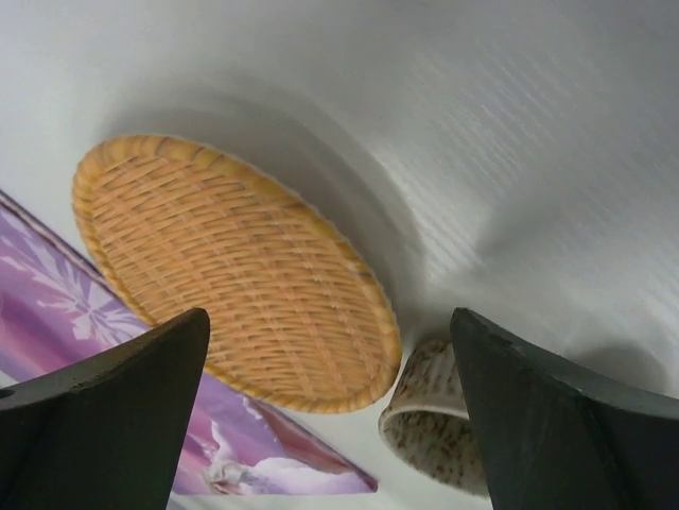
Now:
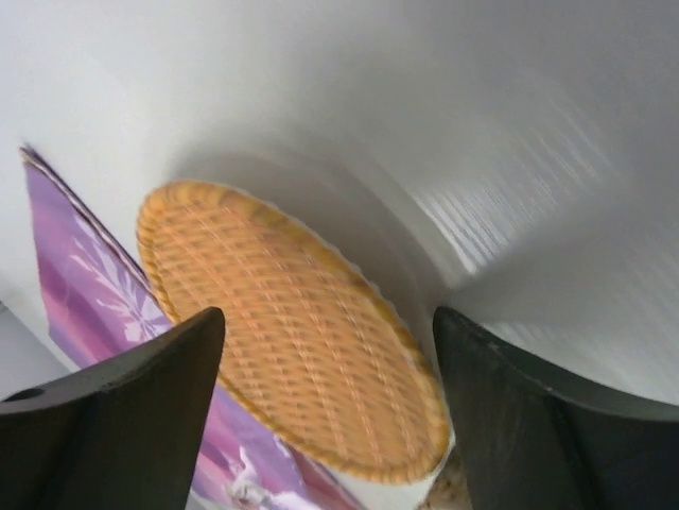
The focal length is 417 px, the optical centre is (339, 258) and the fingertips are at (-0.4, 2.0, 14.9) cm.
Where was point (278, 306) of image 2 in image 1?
[228, 259]
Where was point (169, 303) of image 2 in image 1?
[117, 279]
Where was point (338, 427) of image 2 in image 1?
[302, 370]
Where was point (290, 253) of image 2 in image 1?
[232, 195]
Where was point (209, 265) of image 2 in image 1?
[153, 229]
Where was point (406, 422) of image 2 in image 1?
[362, 342]
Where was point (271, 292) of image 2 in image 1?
[218, 245]
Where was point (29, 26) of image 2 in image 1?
out of view
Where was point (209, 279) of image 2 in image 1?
[155, 246]
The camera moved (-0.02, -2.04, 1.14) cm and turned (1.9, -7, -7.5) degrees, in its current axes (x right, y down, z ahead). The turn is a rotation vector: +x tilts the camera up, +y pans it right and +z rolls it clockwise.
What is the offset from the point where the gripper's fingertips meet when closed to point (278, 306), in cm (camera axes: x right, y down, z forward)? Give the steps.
In image 1: (228, 259)
Lens distortion: small
Without the rotation = (228, 259) rotated by (-1.9, 7, 7.5) degrees = (281, 262)
Parallax in y = 262 - 306 = -44 px
Pixels from centre = 262 - 258 = 4 px
Depth = (focal length * move down - pixels from centre * move ahead) / parallax = (417 * (-2.04) - 4 * 1.14) / (-44) = (-850.68 - 4.56) / (-44) = -855.24 / (-44) = 19.4 cm
Right of the camera = (x - centre x) * depth / focal length = (278 - 339) * 19.4 / 417 = -2.8 cm
Down from the camera = (y - centre y) * depth / focal length = (306 - 258) * 19.4 / 417 = 2.2 cm
From the fingertips = (right, down, depth) - fingertips = (-2.8, 2.2, 19.4) - (-0.4, 2.0, 14.9) = (-2.4, 0.2, 4.5) cm
Between the fingers? no
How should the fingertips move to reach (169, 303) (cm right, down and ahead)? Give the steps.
In image 1: (117, 279)
Lens distortion: small
Without the rotation = (117, 279) rotated by (-1.9, 7, 7.5) degrees = (177, 267)
Parallax in y = 267 - 303 = -36 px
Pixels from centre = 267 - 258 = 9 px
Depth = (focal length * move down - pixels from centre * move ahead) / parallax = (417 * (-2.04) - 9 * 1.14) / (-36) = (-850.68 - 10.26) / (-36) = -860.94 / (-36) = 23.9 cm
Right of the camera = (x - centre x) * depth / focal length = (169 - 339) * 23.9 / 417 = -9.7 cm
Down from the camera = (y - centre y) * depth / focal length = (303 - 258) * 23.9 / 417 = 2.6 cm
From the fingertips = (right, down, depth) - fingertips = (-9.7, 2.6, 23.9) - (-0.4, 2.0, 14.9) = (-9.3, 0.6, 9.0) cm
Between the fingers? no
